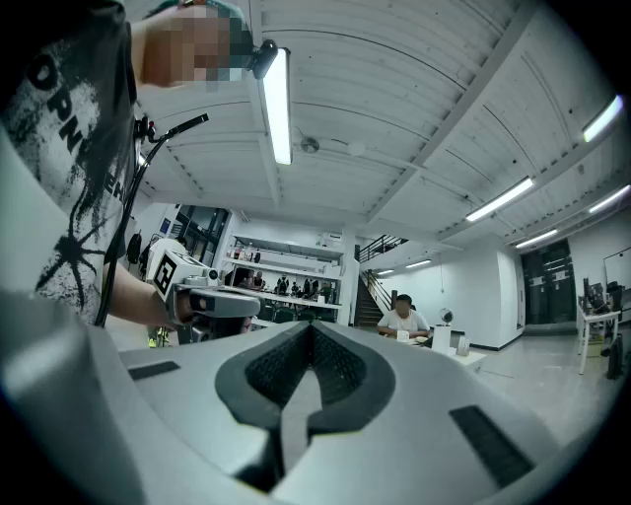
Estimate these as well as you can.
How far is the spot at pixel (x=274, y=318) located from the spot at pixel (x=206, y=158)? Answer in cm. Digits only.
285.3
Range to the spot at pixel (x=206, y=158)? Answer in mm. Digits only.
1965
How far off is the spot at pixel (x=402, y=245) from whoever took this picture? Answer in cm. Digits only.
470.6
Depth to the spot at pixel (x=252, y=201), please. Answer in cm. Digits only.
299.2
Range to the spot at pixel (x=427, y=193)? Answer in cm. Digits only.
207.1
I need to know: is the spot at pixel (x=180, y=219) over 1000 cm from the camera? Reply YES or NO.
NO
